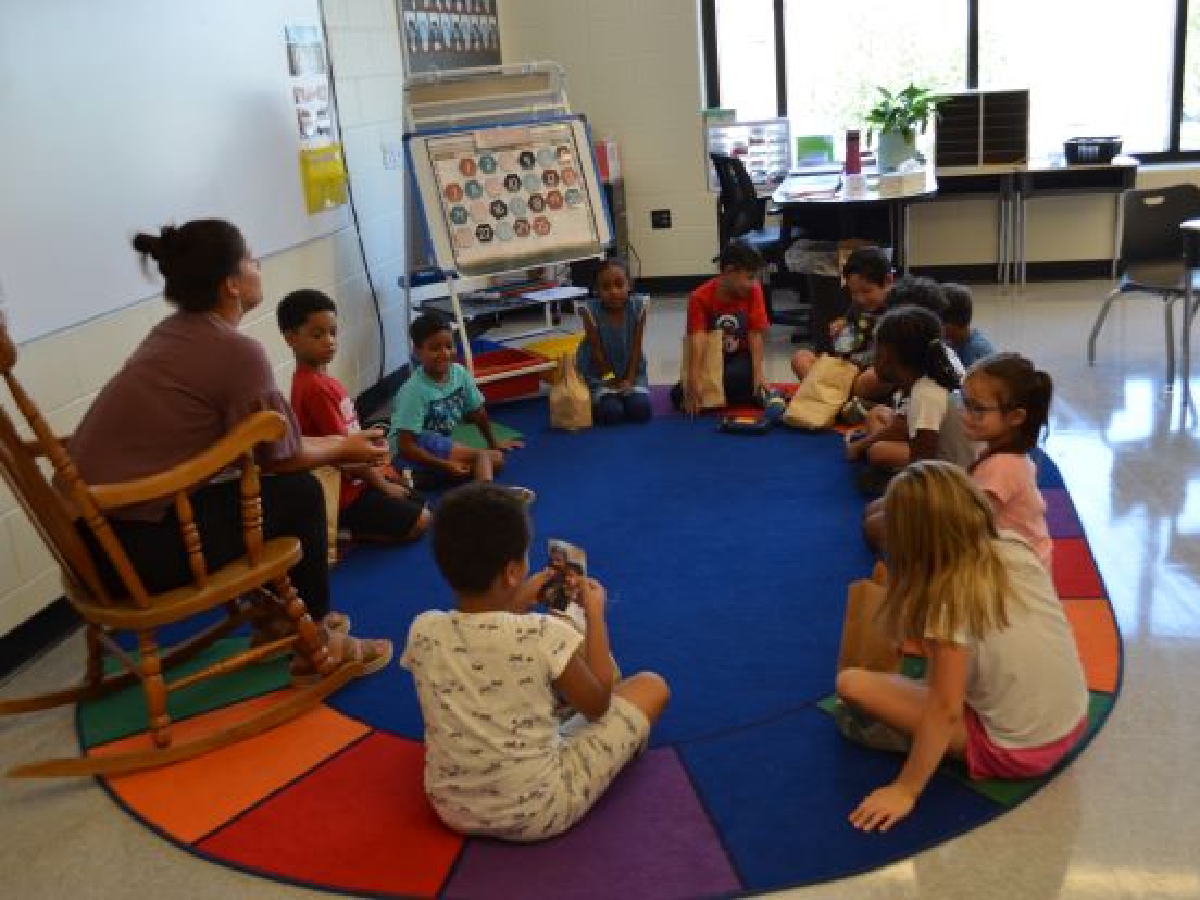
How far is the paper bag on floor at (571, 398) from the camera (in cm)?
485.5
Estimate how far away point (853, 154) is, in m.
6.297
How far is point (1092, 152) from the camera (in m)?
6.586
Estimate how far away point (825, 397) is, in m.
4.527
